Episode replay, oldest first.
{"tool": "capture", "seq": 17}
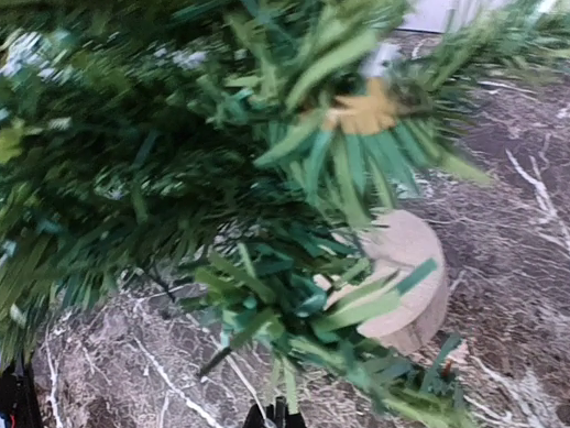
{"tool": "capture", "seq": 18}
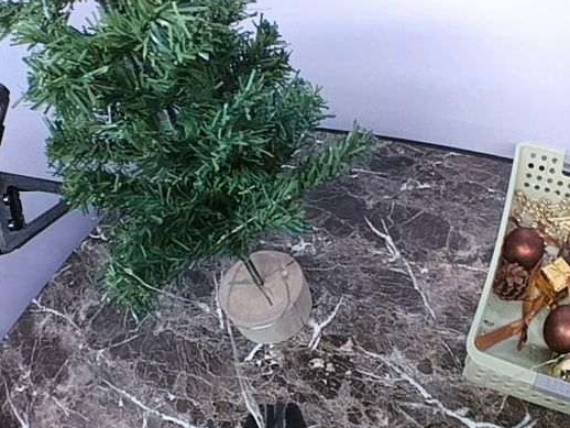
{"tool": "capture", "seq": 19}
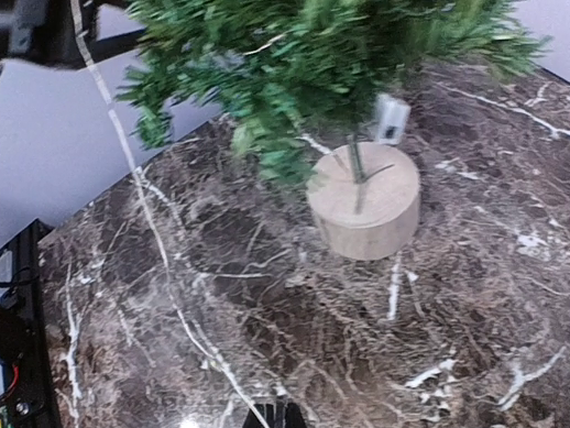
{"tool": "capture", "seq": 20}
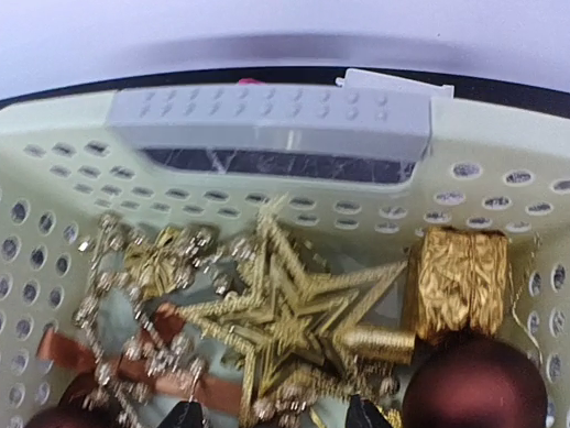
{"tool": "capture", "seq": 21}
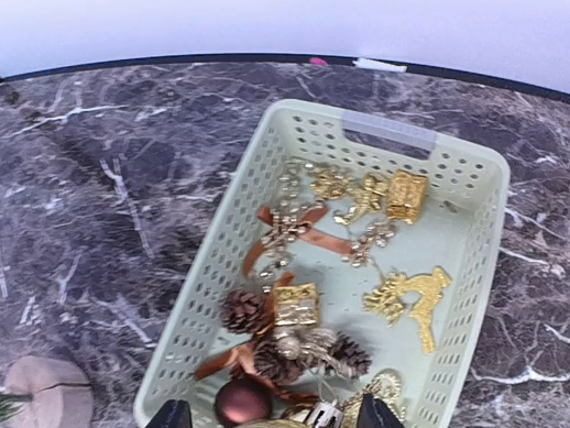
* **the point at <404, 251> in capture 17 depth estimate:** 20.2 centimetres
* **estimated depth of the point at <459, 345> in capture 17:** 21.9 centimetres
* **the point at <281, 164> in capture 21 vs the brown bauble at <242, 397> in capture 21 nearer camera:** The brown bauble at <242, 397> in capture 21
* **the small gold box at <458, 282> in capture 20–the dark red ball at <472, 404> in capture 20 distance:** 3.9 centimetres
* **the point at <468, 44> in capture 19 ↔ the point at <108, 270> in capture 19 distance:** 40.2 centimetres
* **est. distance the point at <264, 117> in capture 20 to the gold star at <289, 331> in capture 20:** 8.2 centimetres
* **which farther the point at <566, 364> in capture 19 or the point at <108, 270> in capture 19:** The point at <108, 270> in capture 19
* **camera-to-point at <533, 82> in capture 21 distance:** 39.9 centimetres
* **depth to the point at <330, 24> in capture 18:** 52.4 centimetres
